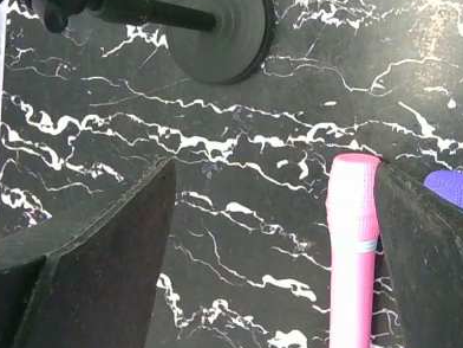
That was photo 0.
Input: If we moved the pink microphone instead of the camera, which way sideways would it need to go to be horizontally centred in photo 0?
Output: left
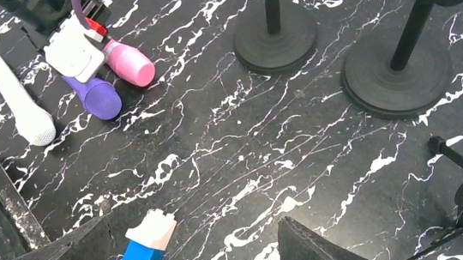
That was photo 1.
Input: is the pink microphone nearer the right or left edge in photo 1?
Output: left
